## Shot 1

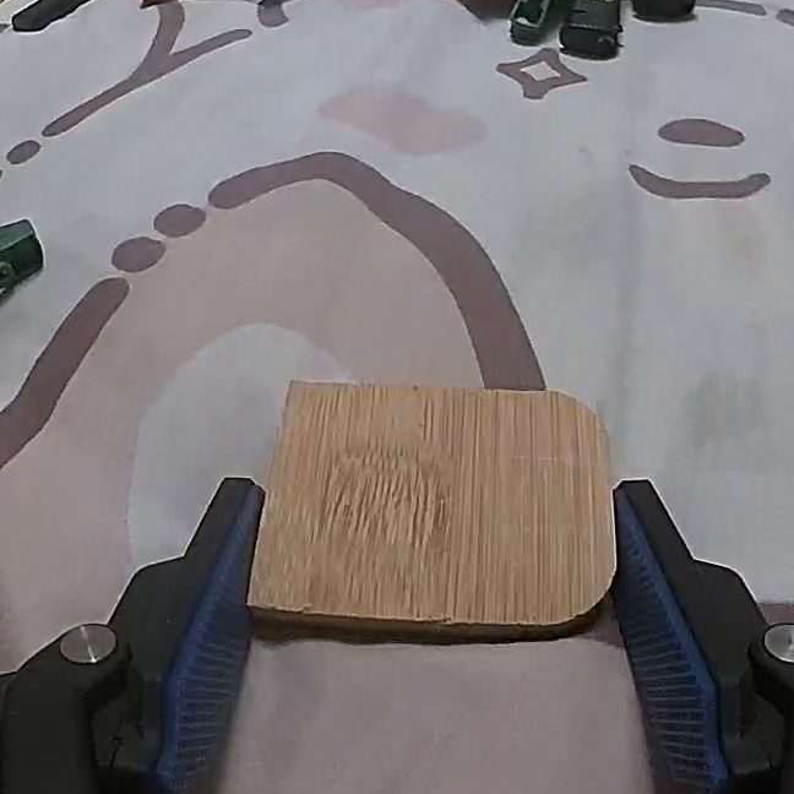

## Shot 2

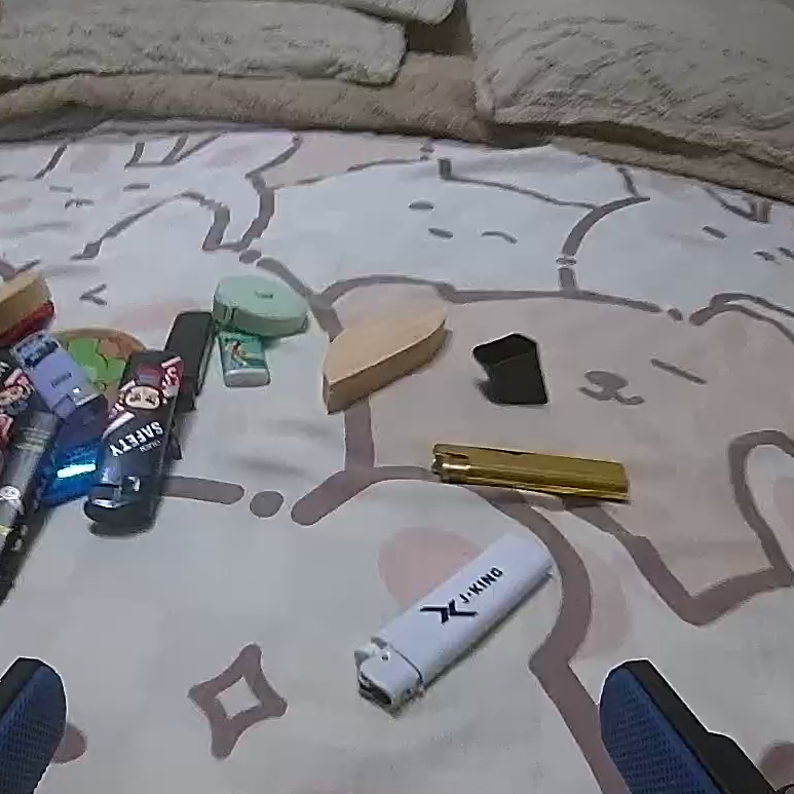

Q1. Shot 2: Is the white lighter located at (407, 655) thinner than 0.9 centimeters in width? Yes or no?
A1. no

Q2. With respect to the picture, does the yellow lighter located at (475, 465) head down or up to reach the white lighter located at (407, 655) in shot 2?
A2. down

